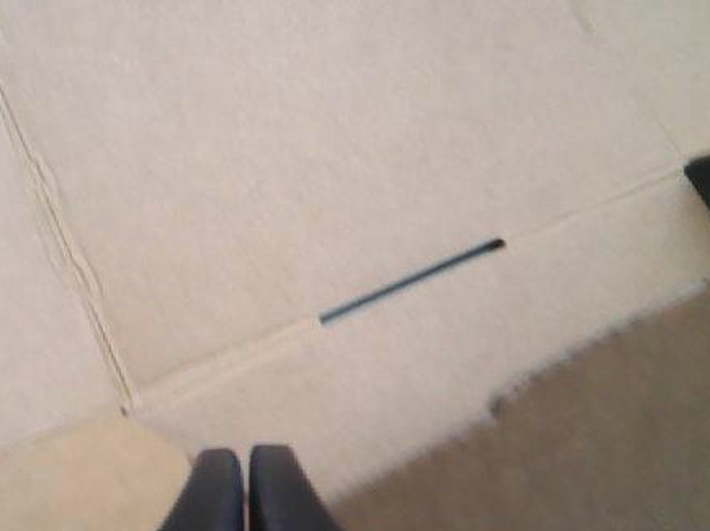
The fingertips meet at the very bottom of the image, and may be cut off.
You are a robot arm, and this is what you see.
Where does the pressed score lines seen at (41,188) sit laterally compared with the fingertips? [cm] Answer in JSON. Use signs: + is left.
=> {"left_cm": 6.0}
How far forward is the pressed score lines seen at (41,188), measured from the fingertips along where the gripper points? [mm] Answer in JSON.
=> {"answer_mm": 141}
